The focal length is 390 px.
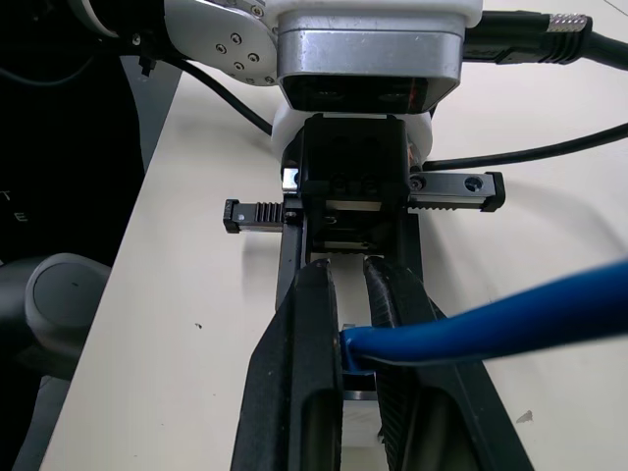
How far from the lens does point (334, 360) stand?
63 mm

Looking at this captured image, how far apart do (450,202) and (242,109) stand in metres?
0.144

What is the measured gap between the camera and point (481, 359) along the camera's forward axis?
0.054 m

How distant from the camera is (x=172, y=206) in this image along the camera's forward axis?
206mm

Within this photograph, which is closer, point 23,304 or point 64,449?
point 64,449

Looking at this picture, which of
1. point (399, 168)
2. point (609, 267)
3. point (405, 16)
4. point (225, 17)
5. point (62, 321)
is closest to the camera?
point (609, 267)

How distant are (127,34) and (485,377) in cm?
23.1

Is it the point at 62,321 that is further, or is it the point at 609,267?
the point at 62,321

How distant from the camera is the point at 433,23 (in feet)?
0.256

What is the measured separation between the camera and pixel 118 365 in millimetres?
154

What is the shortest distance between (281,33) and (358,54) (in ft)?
0.060

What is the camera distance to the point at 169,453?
134 millimetres

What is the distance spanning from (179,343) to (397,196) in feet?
0.347

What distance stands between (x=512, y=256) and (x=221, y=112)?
0.193 metres

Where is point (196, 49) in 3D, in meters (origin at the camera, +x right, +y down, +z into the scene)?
(-0.060, -0.099, 0.205)

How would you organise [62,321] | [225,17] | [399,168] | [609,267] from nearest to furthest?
[609,267]
[399,168]
[225,17]
[62,321]

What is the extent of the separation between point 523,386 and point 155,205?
0.622 ft

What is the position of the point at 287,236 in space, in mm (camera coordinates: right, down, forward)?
(-7, 1, 135)

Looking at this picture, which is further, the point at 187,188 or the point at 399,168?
the point at 187,188

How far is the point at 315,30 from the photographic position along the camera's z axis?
0.081 m

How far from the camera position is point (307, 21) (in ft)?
0.263

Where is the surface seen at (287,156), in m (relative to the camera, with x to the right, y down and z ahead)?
(-0.008, -0.030, 0.149)

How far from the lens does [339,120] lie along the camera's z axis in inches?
4.93
